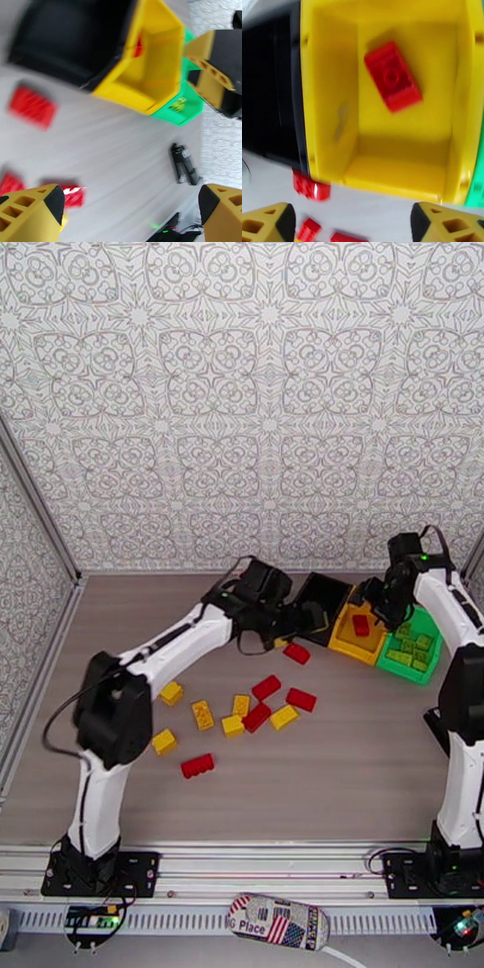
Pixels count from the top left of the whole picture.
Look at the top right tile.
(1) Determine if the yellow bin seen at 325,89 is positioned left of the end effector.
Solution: yes
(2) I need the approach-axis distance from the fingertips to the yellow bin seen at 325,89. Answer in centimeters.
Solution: approx. 8.0cm
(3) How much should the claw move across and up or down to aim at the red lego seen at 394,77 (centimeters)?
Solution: right: 3.0cm, up: 3.9cm
